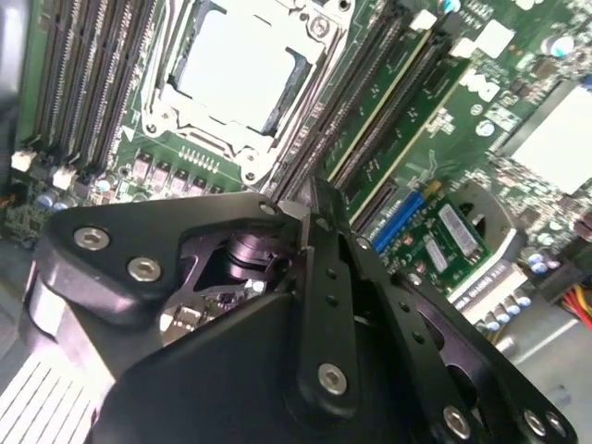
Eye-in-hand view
Q: From where this photo was taken, how far away is the CPU socket at pixel (x=242, y=69)? Tell me briefly.
A: Around 0.165 m.
Q: Depth to the spot at pixel (x=573, y=191), please. Tell me briefly.
A: About 0.192 m from the camera.
Q: Give me the depth of the spot at pixel (x=487, y=415). Tell me briefly.
A: 0.086 m or so.
Q: From where this photo was taken, how far away is the spot at pixel (x=41, y=75)? Tell me briefly.
A: 0.172 m.
Q: I need the actual distance from the CPU socket at pixel (x=242, y=69) to the spot at pixel (x=487, y=415), not the on-screen one. Tell me briefly.
A: ~0.156 m
Q: Find the depth of the spot at pixel (x=480, y=203). Tell me briefly.
A: 0.162 m or so.
Q: Report the depth value at the spot at pixel (x=128, y=280). Tell me briefly.
A: 0.067 m.
Q: Of the spot at pixel (x=479, y=355) and the spot at pixel (x=446, y=93), which lies nearer to the camera? Tell me briefly.
A: Closer: the spot at pixel (x=479, y=355)
